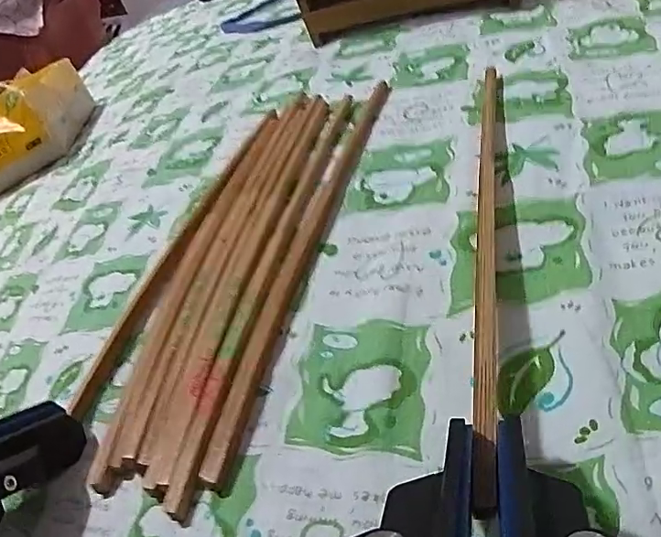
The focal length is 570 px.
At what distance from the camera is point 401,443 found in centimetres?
14.0

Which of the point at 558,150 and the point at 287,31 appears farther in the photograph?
the point at 287,31

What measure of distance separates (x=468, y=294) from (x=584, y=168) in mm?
67

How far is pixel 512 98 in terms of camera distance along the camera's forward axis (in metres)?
0.23

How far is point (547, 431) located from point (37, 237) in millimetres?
332

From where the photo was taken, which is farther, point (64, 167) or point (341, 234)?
point (64, 167)

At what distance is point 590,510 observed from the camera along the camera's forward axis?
0.11 m

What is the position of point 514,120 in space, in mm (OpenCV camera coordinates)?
(74, -62, 219)

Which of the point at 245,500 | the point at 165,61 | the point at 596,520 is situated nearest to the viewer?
the point at 596,520

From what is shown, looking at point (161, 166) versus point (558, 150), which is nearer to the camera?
point (558, 150)

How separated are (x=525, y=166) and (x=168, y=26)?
549 mm

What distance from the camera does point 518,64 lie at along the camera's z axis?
0.25 m

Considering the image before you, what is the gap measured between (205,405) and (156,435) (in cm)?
2.1

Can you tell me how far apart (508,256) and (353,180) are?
85 mm

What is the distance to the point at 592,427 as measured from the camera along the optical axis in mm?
120

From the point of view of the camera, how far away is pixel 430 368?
0.15 meters

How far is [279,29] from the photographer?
418 millimetres

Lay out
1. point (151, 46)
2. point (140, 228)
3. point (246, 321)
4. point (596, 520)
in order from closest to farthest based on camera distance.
point (596, 520)
point (246, 321)
point (140, 228)
point (151, 46)

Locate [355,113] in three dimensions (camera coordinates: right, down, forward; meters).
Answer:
(0.010, -0.076, 0.272)

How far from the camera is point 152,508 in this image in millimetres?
159

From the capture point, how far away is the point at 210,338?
0.641 ft

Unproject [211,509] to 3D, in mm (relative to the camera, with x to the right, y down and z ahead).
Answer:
(-38, 67, 150)

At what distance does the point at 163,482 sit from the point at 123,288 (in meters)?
0.11
